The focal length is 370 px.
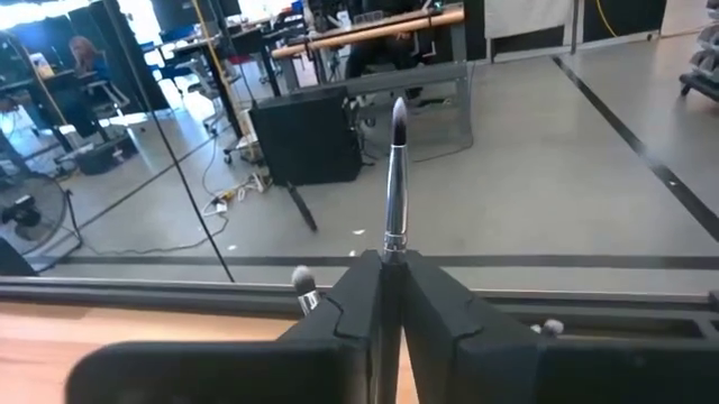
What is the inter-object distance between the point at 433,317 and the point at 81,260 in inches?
106.82

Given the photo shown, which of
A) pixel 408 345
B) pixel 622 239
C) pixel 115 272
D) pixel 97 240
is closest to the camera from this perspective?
pixel 408 345

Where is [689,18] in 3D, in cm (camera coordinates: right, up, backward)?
(326.7, 182.4, -355.2)

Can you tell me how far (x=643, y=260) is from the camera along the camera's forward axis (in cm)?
136.4

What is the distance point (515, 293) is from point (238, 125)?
308.3 centimetres

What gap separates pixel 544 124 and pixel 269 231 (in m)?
2.024

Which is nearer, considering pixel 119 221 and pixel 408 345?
pixel 408 345

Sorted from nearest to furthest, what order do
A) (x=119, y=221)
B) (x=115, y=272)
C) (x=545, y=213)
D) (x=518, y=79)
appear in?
(x=545, y=213) → (x=115, y=272) → (x=119, y=221) → (x=518, y=79)

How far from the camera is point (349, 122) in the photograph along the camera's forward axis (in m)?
2.317

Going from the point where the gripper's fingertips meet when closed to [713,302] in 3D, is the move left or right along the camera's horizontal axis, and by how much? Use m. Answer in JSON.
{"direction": "right", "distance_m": 0.205}

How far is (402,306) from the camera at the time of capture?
97 millimetres

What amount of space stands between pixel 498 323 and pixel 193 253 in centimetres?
217.2

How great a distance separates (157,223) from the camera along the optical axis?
2394 millimetres

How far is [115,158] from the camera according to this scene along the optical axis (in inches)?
144.17

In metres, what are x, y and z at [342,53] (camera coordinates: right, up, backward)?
(-0.104, 1.103, -2.654)

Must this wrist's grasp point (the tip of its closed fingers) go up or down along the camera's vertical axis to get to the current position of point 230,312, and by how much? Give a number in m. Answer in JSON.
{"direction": "down", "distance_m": 0.076}

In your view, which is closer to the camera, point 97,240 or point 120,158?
point 97,240

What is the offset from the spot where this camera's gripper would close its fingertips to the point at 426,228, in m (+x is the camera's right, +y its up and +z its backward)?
(0.332, -0.099, -1.679)

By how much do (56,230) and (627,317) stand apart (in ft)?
10.210

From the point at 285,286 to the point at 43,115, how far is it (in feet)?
14.861

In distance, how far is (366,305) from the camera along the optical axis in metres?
0.070

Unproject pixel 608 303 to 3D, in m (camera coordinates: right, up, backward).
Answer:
(0.163, -0.064, -0.233)

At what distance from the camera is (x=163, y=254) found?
2066mm

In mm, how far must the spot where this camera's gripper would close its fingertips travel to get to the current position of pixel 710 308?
234

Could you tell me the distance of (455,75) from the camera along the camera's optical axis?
7.318ft

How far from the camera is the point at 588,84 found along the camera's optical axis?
10.022 feet

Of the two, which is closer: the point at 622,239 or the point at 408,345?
the point at 408,345
